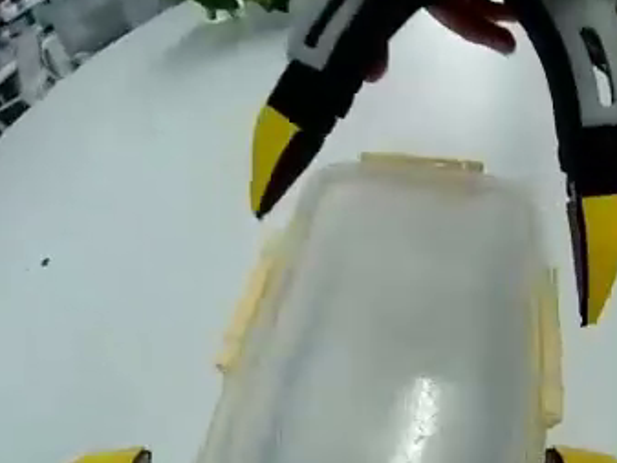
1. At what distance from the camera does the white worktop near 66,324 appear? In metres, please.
0.256 metres
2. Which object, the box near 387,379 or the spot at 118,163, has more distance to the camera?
the spot at 118,163
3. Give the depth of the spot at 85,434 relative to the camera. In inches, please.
7.5 inches
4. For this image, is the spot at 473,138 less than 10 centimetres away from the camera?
no
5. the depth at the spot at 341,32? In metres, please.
0.137 metres
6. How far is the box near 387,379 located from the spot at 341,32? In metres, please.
0.161 metres
